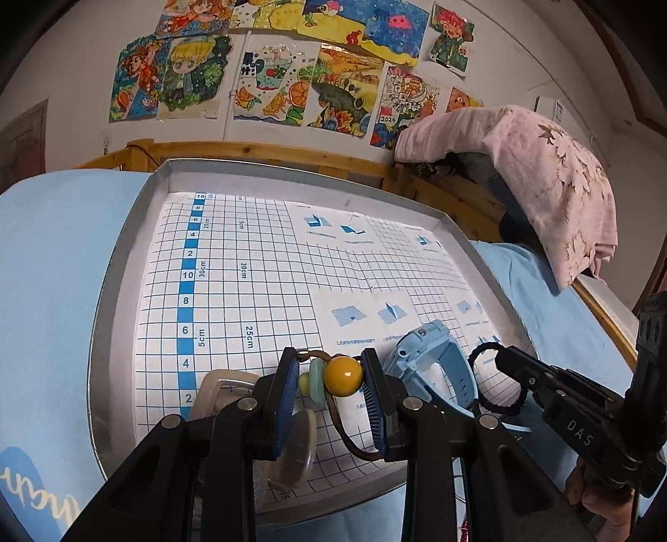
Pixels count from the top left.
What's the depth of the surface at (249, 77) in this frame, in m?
Around 0.653 m
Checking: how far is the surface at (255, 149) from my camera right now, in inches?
Around 31.8 in
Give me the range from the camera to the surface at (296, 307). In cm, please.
Around 17.0 cm
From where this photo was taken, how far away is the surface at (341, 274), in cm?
Around 20.7 cm
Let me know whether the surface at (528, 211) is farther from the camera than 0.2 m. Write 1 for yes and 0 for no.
1
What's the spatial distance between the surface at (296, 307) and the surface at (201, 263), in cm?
Around 7.3 cm
